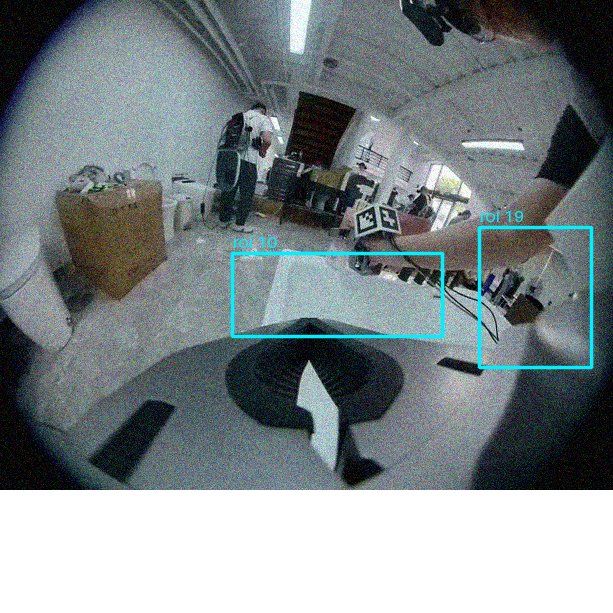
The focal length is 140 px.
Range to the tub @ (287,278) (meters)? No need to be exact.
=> 0.40 metres
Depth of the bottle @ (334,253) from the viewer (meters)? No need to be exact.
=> 0.45 metres
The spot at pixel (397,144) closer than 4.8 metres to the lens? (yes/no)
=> yes
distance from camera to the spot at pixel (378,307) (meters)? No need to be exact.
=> 0.45 metres
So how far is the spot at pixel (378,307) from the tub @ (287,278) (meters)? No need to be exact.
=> 0.33 metres
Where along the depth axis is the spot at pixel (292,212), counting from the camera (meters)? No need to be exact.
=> 2.90 metres
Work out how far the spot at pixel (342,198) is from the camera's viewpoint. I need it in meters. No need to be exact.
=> 2.51 metres
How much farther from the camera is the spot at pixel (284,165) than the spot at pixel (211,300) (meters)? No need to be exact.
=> 1.80 metres
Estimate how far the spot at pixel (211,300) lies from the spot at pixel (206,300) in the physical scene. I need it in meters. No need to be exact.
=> 0.03 metres
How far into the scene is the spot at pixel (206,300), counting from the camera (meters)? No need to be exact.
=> 0.82 metres
